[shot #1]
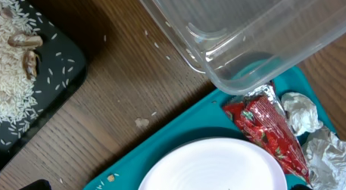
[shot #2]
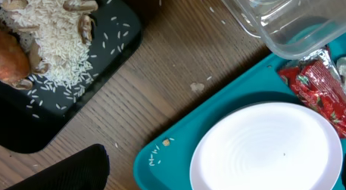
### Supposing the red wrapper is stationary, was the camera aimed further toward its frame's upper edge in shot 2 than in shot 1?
no

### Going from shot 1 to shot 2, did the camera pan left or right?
left

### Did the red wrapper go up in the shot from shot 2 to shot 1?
no

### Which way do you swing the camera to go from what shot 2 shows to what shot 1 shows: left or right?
right

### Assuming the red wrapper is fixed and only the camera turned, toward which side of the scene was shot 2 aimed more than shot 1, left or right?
left

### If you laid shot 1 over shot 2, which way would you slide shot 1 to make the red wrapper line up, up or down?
up

